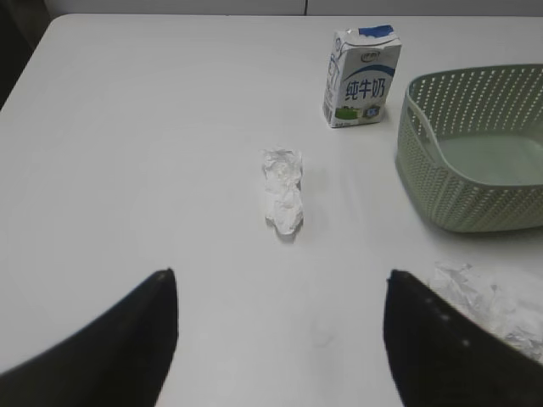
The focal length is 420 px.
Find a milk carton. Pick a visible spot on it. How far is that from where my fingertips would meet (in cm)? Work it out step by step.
Where the fingertips would meet: at (279, 299), depth ≈ 12.0 cm
Milk carton: at (365, 54), depth ≈ 43.0 cm
Ahead = object depth - fingertip depth = 43.0 - 12.0 = 31.0 cm
Right of the fingertips ≈ 9.4 cm
Down from the fingertips ≈ -17.0 cm
Total distance = √(ahead² + right² + down²) = √(31.0² + 9.4² + (-17.0)²) = 36.6 cm
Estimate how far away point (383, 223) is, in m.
0.405
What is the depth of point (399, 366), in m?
0.108
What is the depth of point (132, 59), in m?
0.565
